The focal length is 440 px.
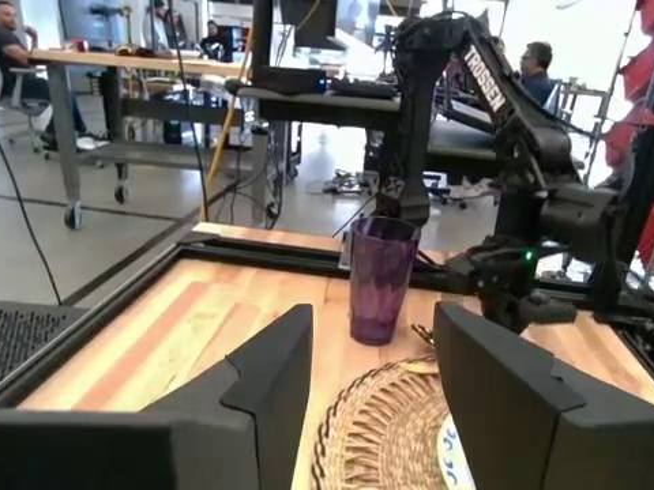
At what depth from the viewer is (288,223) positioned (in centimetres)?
314.8

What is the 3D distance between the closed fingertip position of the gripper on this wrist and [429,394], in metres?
0.436

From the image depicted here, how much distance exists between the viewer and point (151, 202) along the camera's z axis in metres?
3.470

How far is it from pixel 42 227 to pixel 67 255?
49.0 centimetres

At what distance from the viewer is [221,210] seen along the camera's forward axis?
3267mm

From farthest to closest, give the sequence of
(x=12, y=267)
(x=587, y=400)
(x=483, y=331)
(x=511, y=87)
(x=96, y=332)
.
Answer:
1. (x=12, y=267)
2. (x=96, y=332)
3. (x=511, y=87)
4. (x=483, y=331)
5. (x=587, y=400)

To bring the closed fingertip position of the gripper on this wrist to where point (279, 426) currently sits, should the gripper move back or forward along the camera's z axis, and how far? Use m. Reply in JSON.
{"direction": "back", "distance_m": 0.039}

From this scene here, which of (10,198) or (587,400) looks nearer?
(587,400)

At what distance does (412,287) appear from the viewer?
757mm

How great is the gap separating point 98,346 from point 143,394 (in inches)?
4.46

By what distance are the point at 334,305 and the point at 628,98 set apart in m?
2.713

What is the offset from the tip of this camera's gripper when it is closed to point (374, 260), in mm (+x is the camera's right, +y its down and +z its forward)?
(46, -1, 435)

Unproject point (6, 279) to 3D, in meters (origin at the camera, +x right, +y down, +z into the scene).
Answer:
(-1.571, 0.170, 2.172)

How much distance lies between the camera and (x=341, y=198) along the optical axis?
382.6 cm

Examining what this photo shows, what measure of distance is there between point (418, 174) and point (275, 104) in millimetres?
504

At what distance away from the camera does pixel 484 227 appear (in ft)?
11.001

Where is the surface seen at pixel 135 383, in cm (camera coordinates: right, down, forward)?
(-21.2, 15.3, 48.9)

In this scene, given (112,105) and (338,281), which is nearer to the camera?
(338,281)

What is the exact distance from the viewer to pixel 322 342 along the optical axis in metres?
0.588

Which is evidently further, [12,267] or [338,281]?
[12,267]

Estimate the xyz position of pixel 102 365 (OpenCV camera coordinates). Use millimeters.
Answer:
(-259, 139, 511)

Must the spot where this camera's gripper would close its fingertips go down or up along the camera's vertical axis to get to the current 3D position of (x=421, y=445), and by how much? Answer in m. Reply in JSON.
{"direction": "down", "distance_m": 0.179}

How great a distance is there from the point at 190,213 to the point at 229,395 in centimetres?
340.8

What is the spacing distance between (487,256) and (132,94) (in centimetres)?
349.2

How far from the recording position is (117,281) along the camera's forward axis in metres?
2.282

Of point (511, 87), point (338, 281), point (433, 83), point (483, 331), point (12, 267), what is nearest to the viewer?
point (483, 331)

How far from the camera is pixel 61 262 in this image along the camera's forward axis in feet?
7.967
